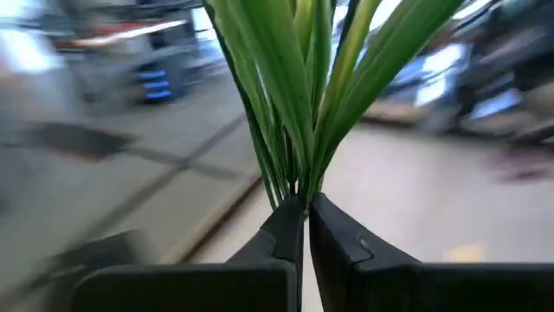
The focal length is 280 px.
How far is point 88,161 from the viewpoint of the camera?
2.494m

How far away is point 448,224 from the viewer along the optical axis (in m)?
0.469

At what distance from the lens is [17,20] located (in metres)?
2.823

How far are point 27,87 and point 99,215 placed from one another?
2.275m

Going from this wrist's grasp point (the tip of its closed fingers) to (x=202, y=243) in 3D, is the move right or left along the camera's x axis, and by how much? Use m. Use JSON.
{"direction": "left", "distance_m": 0.142}

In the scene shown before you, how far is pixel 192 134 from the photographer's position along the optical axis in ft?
9.014

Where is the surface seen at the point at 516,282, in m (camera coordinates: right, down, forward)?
(0.030, 0.016, 0.035)

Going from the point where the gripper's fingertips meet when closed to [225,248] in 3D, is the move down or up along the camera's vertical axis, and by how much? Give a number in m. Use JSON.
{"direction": "down", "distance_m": 0.131}

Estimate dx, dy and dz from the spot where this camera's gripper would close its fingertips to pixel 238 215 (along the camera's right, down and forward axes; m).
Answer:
(-0.088, 0.088, 0.422)

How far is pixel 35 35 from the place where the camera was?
2924 mm

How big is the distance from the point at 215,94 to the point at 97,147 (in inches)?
60.72

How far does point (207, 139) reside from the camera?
263.1 cm

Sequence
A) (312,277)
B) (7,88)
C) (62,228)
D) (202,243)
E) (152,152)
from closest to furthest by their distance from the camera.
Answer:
(312,277), (202,243), (62,228), (152,152), (7,88)

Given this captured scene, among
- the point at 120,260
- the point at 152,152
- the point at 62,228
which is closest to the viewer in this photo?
the point at 120,260

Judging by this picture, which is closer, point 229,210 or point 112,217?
point 229,210

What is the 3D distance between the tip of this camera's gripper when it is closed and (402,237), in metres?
0.410

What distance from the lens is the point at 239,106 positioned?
326.1cm

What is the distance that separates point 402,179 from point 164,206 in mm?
1689

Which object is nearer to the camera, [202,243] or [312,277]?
[312,277]

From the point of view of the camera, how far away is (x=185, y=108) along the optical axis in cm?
333.7

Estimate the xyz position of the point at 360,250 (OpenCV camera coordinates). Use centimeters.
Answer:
(1.8, 2.1, 6.4)

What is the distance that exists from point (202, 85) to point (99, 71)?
1.252 metres

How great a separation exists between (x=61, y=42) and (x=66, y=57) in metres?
0.151

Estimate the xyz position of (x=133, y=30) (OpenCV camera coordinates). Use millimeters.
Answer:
(-1718, -1504, 3268)

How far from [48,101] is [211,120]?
6.406ft

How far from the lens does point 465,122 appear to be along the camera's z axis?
2.227ft

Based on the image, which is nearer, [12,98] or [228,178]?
[228,178]
